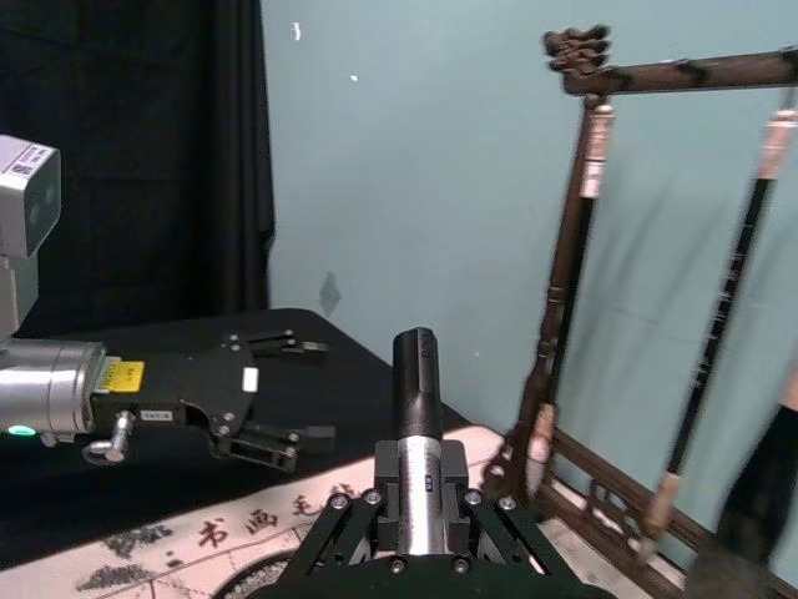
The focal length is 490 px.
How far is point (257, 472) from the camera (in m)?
0.435
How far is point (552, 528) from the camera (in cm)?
39.6
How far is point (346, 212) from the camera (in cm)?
73.0
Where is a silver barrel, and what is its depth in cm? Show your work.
Pixel: (48, 377)
Edges: (49, 431), (53, 341)
Apparent span = √((53 − 49)² + (431 − 341)²) = 90 px
Physical span ≈ 5.3 cm
Depth = focal length × physical span ÷ apparent span = 490 × 5.3 ÷ 90 = 28.9 cm
